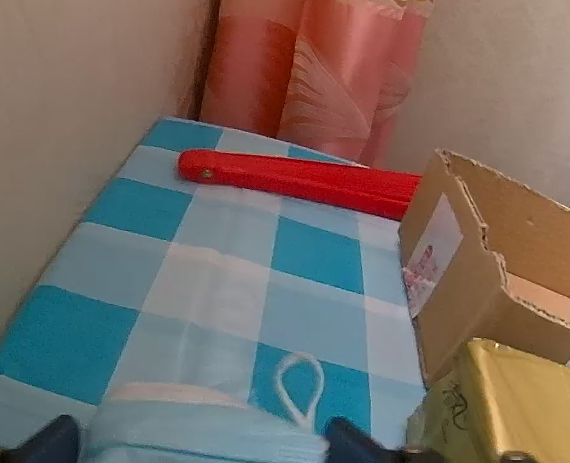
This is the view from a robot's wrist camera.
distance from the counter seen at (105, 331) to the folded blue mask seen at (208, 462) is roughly 10.4 centimetres
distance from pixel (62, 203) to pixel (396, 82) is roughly 44.4 centimetres
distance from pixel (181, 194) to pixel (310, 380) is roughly 15.4 centimetres
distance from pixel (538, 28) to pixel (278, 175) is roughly 96.0 centimetres
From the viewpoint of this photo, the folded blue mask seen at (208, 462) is 11.0 centimetres away.
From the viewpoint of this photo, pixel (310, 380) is 20.4 centimetres away.
